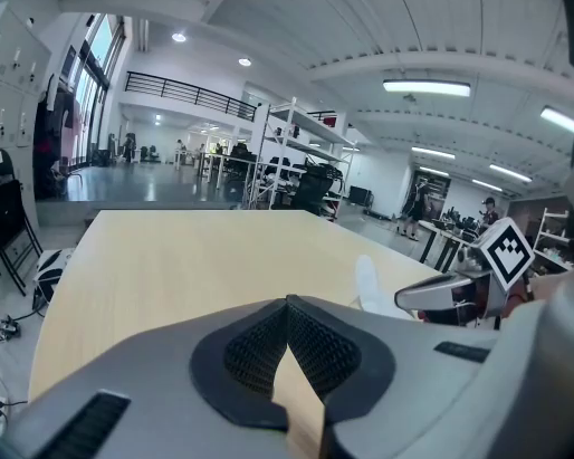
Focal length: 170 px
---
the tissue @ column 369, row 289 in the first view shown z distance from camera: 20.4 cm
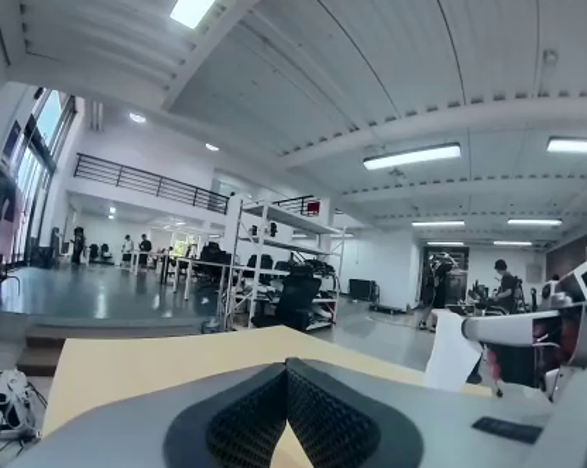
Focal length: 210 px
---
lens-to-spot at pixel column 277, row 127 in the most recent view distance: 264.3 cm
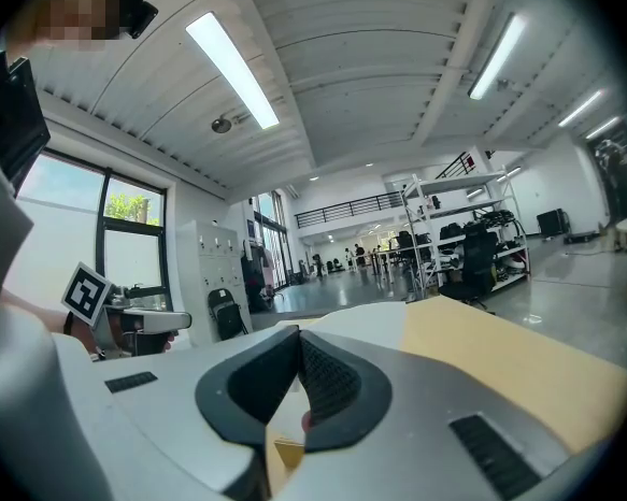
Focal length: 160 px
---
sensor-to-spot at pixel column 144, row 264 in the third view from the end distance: 27.8 cm
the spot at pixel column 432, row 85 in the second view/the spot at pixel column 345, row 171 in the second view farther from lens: the spot at pixel column 345, row 171 in the second view
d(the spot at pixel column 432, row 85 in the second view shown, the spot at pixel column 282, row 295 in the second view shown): 272.1 cm
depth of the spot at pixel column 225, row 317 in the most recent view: 171.4 cm
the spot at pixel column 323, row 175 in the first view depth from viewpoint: 227.5 cm
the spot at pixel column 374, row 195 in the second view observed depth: 420.0 cm
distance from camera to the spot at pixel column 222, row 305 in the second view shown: 270.7 cm
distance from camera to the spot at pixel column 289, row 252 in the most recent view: 473.7 cm
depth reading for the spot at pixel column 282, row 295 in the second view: 251.7 cm
